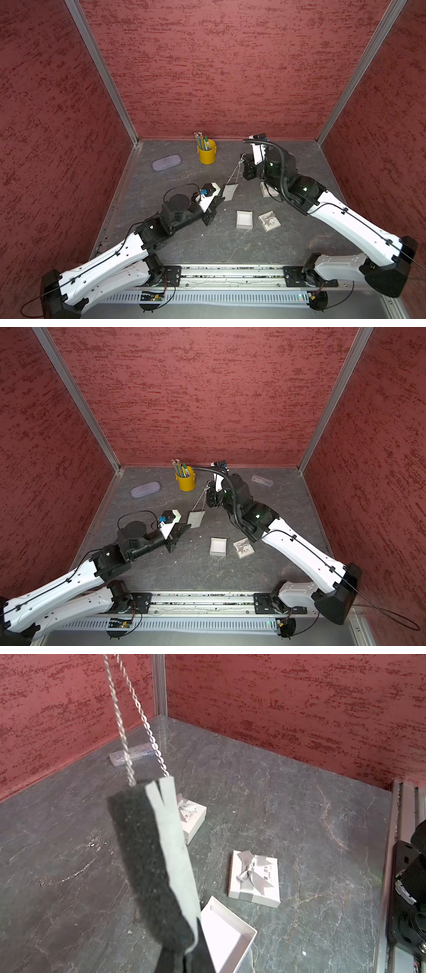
1. How far does the point at 250,811 lie from the point of view of this shot, in centimeters? Answer in JSON.
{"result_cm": 54.1}
2. Taking depth into account, what's the distance between the point at 85,834 and the point at 93,857, in centimeters? Answer in JSON.
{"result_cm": 6.0}
3. For the point at 93,857 and the point at 253,716, whose distance to the camera is larger? Answer in JSON.
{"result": "point at 253,716"}
4. For this image, determine the depth of the point at 59,951. Answer in centimeters. Answer in JSON.
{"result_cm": 32.4}
